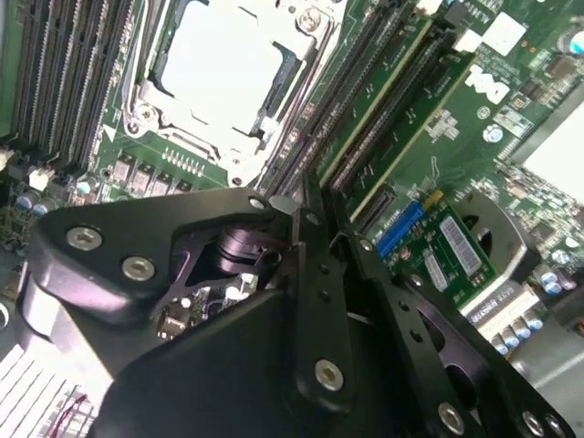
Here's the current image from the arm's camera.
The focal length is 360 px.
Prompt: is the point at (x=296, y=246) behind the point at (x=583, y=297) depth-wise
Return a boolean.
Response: False

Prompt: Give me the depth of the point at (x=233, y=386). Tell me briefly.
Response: 6 cm or so.

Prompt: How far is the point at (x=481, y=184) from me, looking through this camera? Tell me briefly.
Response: Around 18 cm.

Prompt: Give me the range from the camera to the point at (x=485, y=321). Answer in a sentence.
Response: The camera is 21 cm from the point at (x=485, y=321).

